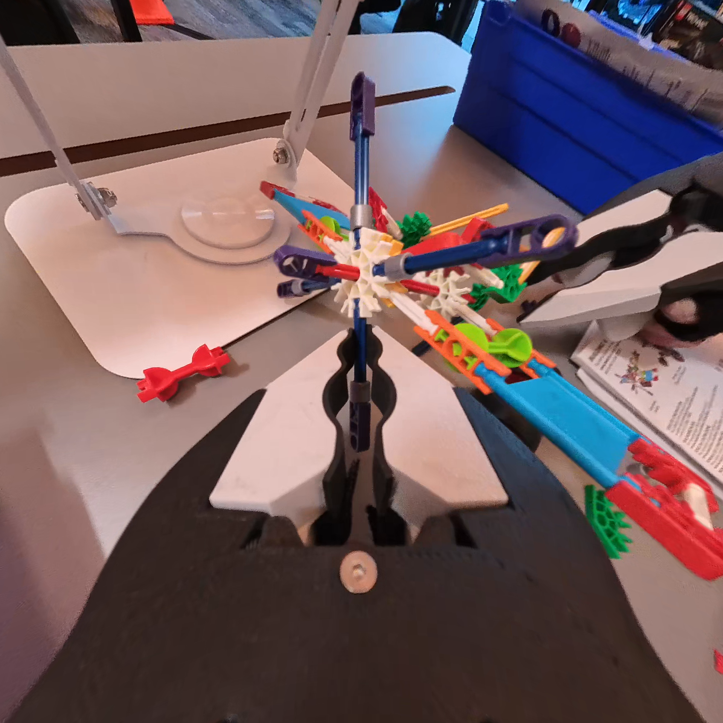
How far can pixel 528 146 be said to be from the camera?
1.122 feet

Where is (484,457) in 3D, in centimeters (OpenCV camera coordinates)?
(2.9, 2.3, 7.3)

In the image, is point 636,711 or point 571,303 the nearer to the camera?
point 636,711

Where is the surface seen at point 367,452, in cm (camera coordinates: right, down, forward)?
(0.3, 5.0, 16.9)

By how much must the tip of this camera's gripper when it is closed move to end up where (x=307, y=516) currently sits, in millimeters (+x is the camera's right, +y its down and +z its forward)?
(-13, 51, -81)

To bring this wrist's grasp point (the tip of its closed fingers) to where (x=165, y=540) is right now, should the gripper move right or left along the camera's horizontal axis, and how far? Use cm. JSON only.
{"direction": "left", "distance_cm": 3.7}

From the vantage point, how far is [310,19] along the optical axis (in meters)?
2.723

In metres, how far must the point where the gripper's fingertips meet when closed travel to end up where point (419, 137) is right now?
0.324

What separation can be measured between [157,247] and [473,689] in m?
0.248

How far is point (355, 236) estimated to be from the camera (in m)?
0.127

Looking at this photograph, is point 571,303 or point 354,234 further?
point 571,303

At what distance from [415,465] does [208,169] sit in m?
0.283

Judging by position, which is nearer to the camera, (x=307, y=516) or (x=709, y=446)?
(x=307, y=516)

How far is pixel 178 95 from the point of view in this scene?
29.1cm

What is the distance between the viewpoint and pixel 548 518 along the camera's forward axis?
60 millimetres

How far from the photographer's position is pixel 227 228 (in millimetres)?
211

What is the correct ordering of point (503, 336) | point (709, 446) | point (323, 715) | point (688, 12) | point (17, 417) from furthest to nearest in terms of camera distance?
point (688, 12) → point (709, 446) → point (17, 417) → point (503, 336) → point (323, 715)

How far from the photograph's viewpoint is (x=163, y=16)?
2057mm

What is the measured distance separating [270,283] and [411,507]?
177 mm

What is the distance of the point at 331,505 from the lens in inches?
2.95

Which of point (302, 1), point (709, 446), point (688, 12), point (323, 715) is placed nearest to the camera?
point (323, 715)

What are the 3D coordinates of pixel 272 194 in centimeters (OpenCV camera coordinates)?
(-5.3, -9.9, 18.0)

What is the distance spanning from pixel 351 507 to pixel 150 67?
44.6cm

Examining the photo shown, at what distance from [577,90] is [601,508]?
1.196 feet

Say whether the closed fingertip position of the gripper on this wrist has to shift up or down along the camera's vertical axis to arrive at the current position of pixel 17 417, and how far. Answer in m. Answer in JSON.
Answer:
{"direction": "down", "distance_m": 0.042}

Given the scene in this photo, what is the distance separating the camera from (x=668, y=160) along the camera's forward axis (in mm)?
272

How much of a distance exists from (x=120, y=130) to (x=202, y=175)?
0.282ft
